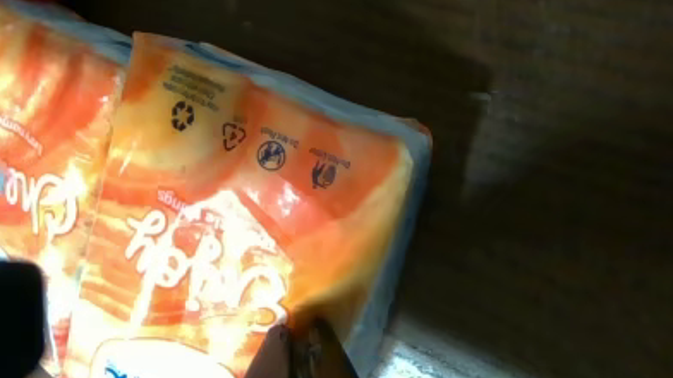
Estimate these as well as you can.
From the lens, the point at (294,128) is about 0.083 metres away.
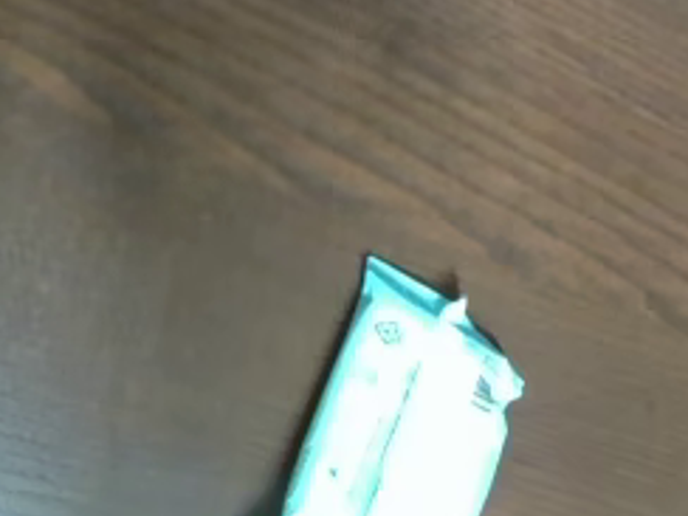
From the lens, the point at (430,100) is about 0.380 metres away.
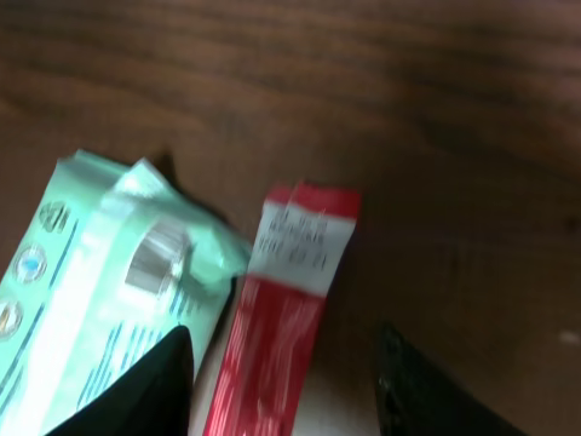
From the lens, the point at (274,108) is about 0.148 metres away.
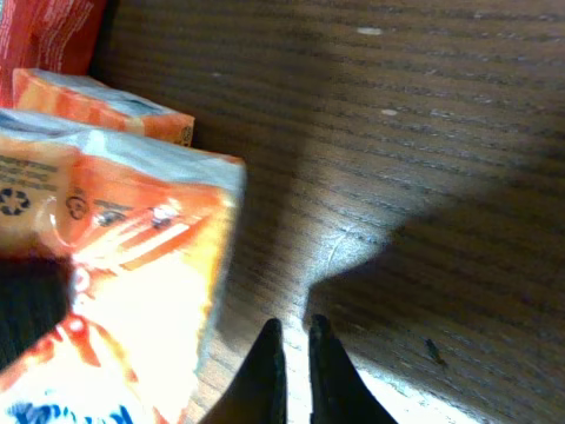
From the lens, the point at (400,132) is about 0.082 metres away.
